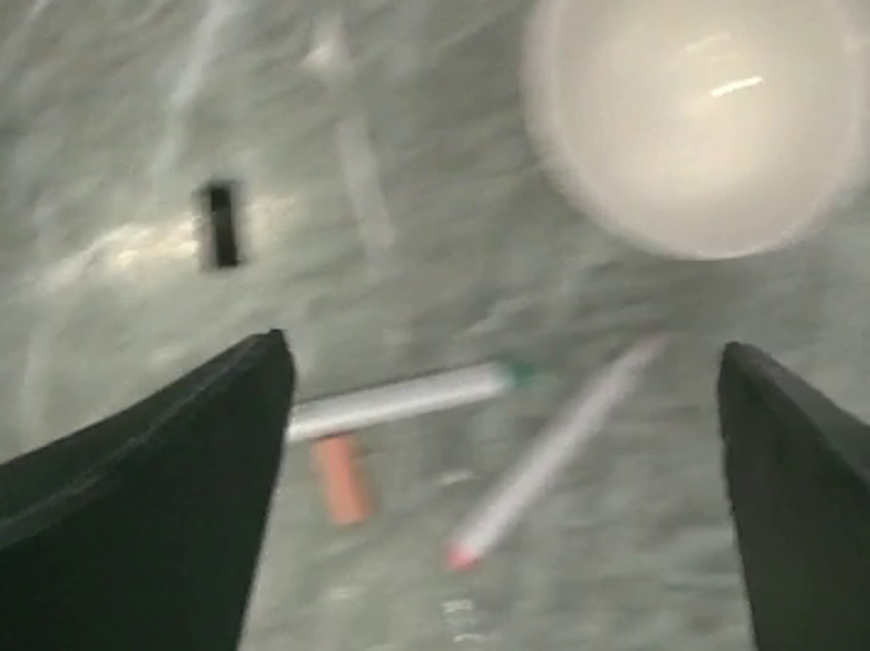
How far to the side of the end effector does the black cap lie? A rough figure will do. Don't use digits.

Eleven centimetres to the left.

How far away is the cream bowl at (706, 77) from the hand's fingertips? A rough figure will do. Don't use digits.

Twenty-four centimetres.

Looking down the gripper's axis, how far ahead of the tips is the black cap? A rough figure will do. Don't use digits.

Fourteen centimetres.

